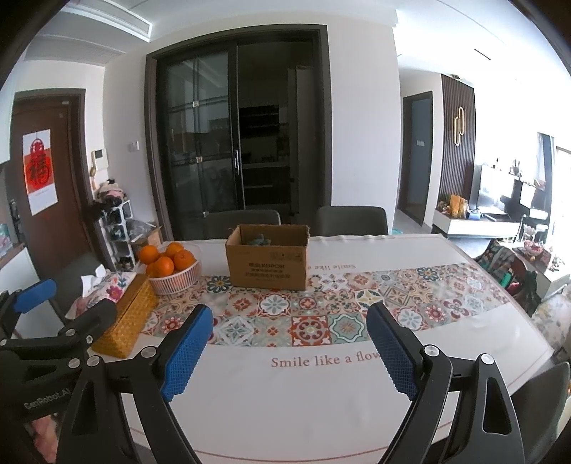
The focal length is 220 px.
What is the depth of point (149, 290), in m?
0.559
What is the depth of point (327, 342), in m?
0.473
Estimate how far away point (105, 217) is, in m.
1.539
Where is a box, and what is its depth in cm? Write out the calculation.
Position in the image: (278, 266)
Endpoints: (226, 254), (306, 257)
Size in the image = √((306 − 226)² + (257 − 254)²) = 80 px
Actual size ≈ 22.9 cm
Depth = focal length × actual size / size in the image = 220 × 22.9 / 80 = 63.0 cm
